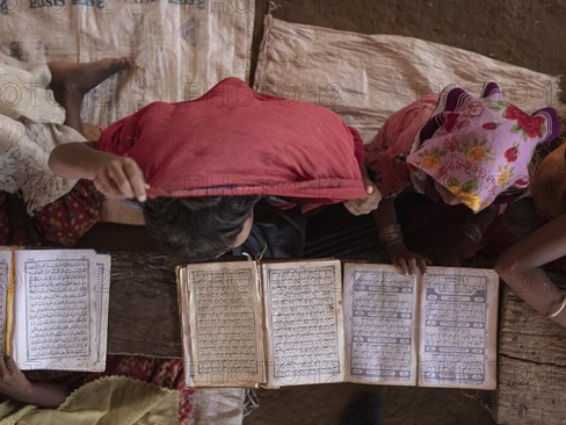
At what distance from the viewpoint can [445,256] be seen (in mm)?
1500

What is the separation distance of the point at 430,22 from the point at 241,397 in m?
1.53

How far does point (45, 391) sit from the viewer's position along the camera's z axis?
1.59 m

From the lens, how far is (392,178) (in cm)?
144

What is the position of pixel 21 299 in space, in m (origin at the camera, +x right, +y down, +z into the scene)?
(-0.70, 0.23, 1.46)

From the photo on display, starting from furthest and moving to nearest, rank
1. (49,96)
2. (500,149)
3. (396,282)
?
(49,96)
(396,282)
(500,149)

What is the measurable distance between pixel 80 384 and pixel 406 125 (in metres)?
1.26

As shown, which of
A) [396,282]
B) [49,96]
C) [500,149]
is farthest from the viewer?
[49,96]

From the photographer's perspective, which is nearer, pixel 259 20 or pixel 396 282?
pixel 396 282

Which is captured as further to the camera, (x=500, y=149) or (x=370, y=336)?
(x=370, y=336)

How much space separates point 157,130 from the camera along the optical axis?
1.09 metres

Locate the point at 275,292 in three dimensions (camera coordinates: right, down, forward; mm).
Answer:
(-20, 212, 1440)

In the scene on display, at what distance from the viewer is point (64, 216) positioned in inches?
68.7

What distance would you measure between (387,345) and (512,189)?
0.52 m

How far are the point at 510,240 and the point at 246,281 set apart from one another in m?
0.83

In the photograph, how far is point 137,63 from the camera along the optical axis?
6.50 feet

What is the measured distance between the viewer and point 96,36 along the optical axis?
6.56ft

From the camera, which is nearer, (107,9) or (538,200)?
(538,200)

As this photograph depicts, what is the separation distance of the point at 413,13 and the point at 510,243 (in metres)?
0.93

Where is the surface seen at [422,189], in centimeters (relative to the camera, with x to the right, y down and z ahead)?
(37, -6, 144)

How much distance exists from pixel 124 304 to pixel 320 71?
3.50 feet

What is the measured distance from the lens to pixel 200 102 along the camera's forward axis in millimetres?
1182

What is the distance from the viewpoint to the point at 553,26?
1979 mm
